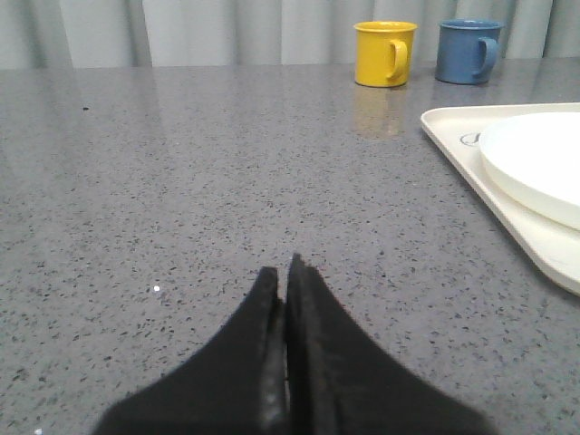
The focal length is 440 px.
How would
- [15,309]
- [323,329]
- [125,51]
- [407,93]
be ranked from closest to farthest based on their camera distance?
[323,329] → [15,309] → [407,93] → [125,51]

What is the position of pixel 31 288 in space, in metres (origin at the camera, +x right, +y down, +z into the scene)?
(-0.131, 0.046, 0.226)

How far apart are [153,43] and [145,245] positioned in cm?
50.8

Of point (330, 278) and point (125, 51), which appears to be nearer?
point (330, 278)

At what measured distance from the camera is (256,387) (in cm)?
6.4

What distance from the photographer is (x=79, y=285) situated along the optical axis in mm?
227

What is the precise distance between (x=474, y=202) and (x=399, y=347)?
0.473 feet

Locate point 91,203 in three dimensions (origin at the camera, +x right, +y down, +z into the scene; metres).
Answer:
(-0.136, 0.004, 0.305)

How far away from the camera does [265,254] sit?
247 mm

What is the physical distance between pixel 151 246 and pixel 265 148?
6.30 inches

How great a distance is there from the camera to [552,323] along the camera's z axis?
0.645 ft

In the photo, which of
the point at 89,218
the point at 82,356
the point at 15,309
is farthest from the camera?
the point at 89,218

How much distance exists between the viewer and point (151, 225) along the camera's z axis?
27.7 cm

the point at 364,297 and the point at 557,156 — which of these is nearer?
the point at 364,297

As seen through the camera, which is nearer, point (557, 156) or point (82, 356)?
point (82, 356)

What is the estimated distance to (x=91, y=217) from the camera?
288 mm

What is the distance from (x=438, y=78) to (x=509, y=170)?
29.6 cm

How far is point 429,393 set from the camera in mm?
64

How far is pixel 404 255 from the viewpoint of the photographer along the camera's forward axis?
243mm

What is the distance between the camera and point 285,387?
8.6cm

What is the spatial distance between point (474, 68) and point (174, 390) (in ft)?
1.875

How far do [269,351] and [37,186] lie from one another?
31.2cm

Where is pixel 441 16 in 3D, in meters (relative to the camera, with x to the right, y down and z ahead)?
(0.229, -0.273, 0.678)
